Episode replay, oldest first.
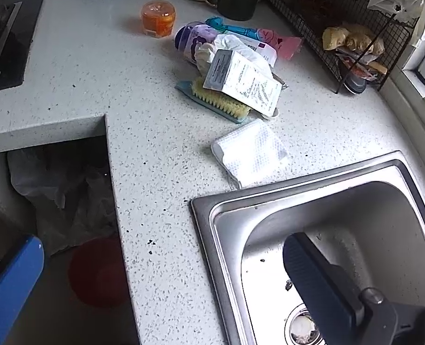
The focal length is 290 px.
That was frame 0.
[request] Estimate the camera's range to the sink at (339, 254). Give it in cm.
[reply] Estimated at 52.1 cm.
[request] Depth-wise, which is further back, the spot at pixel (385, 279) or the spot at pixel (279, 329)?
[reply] My answer is the spot at pixel (385, 279).
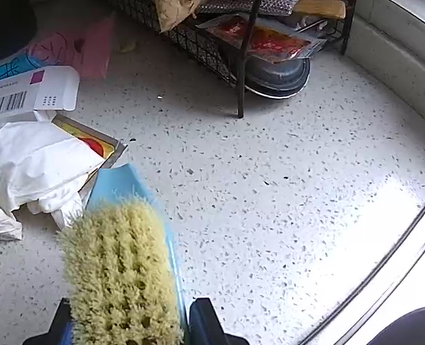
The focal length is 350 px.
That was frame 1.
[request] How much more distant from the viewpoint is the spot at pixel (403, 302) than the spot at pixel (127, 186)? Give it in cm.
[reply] That's about 5.9 cm.
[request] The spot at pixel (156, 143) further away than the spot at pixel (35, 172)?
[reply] Yes.
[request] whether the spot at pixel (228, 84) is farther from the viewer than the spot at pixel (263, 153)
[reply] Yes.
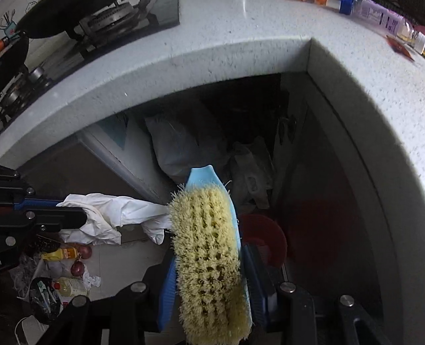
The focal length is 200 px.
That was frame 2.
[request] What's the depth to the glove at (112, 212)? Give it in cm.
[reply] Somewhere near 14.8 cm.
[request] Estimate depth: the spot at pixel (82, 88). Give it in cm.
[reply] 18.1 cm.
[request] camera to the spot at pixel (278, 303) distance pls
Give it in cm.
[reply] It's roughly 6.2 cm from the lens.
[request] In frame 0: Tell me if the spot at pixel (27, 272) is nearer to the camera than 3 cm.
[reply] No.
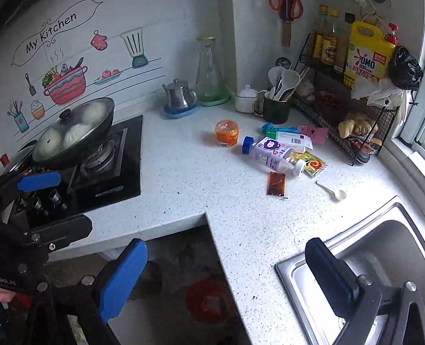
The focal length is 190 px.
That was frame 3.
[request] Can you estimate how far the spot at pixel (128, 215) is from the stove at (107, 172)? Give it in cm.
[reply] Estimated: 17.5 cm.
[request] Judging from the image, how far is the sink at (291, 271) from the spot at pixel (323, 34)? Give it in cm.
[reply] About 65.3 cm apart.
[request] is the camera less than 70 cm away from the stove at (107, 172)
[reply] Yes.
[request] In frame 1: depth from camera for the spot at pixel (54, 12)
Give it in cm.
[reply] Around 37.2 cm.
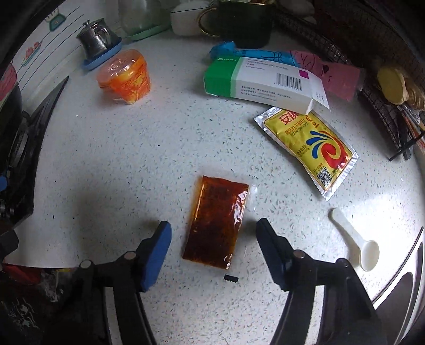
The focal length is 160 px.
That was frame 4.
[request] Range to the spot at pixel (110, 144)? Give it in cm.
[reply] Roughly 14.9 cm.
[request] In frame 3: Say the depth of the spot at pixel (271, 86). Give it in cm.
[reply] Its depth is about 63.2 cm.
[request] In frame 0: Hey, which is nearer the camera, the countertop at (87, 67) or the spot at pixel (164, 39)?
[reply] It's the countertop at (87, 67).
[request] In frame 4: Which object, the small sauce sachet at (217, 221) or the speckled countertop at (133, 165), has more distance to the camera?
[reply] The speckled countertop is deeper.
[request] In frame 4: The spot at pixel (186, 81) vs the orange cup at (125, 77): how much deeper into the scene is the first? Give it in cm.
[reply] The spot at pixel (186, 81) sits 3.5 cm further back.
